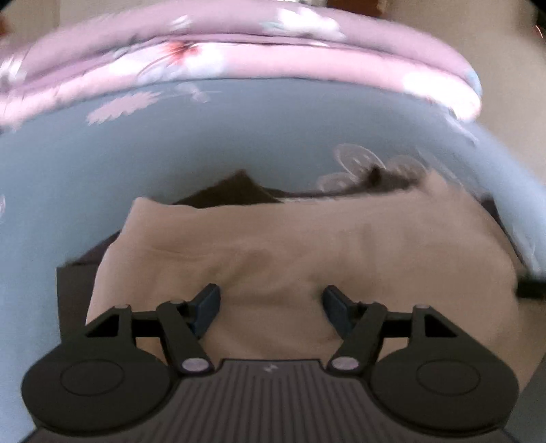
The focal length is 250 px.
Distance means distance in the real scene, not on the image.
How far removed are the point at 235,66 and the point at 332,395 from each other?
564 mm

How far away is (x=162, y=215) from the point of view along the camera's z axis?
0.581 feet

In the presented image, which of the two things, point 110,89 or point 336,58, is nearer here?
point 110,89

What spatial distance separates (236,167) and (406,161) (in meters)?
0.248

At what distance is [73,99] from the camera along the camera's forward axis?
39.8cm

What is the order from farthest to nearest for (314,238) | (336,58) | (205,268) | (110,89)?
1. (336,58)
2. (110,89)
3. (314,238)
4. (205,268)

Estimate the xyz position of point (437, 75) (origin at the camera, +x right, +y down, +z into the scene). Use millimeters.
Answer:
(495, -456, 527)

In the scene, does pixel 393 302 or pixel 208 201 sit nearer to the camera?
pixel 393 302

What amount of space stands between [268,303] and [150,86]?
0.521 m

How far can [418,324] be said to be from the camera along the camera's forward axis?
75mm

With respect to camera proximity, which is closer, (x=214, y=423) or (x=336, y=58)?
(x=214, y=423)

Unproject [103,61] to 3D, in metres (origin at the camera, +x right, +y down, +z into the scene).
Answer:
(-0.355, -0.360, 0.365)

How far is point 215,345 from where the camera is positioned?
0.130 m

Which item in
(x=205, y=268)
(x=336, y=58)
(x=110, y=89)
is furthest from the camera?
(x=336, y=58)

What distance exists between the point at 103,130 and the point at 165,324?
37.3 cm

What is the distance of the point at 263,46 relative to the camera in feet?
1.440

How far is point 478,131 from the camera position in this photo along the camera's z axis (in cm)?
60.2

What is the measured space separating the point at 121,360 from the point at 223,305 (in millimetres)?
92

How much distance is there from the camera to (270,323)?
0.143 m

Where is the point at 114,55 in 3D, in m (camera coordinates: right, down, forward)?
(-0.328, -0.370, 0.366)

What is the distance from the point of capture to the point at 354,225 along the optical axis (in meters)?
0.205

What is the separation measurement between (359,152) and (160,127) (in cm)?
28.3

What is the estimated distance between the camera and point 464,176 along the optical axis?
1.098 ft
